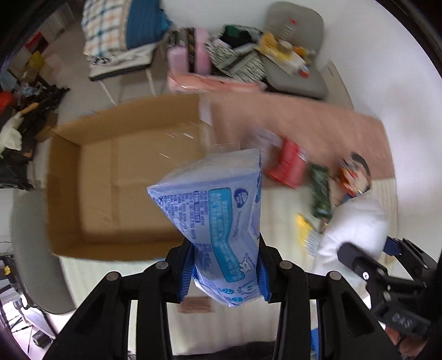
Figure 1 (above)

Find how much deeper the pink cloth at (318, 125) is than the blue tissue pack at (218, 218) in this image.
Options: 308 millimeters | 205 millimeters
308 millimeters

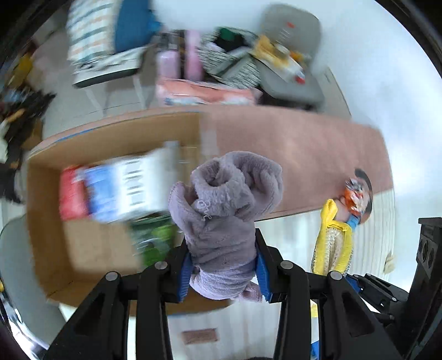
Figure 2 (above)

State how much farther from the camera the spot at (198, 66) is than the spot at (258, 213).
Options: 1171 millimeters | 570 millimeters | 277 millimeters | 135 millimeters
570 millimeters

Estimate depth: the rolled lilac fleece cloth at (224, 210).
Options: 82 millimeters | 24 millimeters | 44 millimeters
82 millimeters

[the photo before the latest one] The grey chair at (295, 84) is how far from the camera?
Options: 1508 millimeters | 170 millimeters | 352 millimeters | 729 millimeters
729 millimeters

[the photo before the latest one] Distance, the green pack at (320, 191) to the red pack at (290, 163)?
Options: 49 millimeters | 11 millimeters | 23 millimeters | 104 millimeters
104 millimeters

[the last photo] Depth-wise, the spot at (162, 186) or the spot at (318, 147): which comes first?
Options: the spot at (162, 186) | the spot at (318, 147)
the spot at (162, 186)

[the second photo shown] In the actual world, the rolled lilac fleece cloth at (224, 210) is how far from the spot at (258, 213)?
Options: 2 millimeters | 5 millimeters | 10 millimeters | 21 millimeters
21 millimeters

